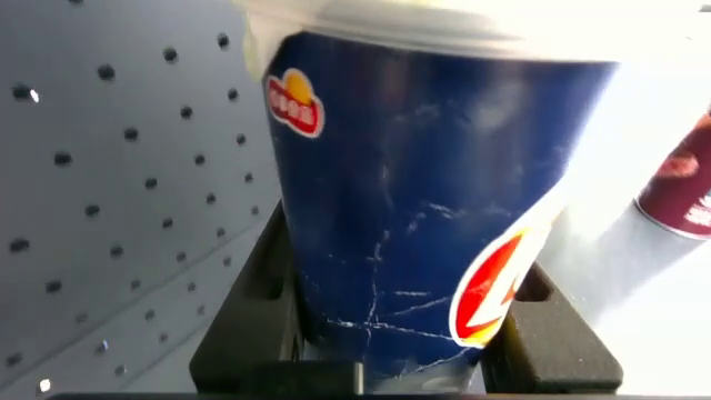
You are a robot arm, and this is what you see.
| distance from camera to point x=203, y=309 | 0.243 m |
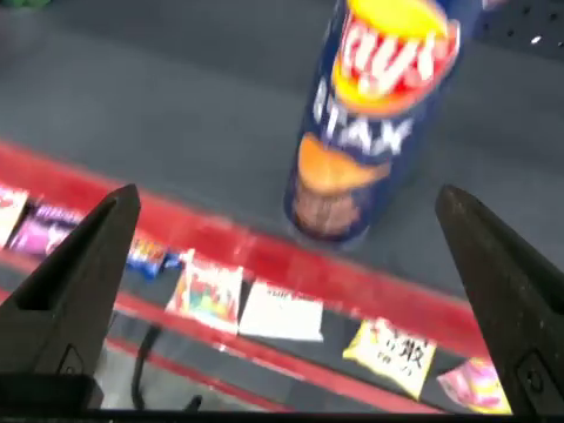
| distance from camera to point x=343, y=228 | 0.264 m |
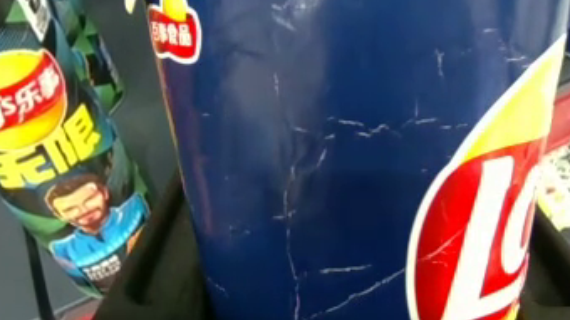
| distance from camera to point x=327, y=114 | 0.052 m |
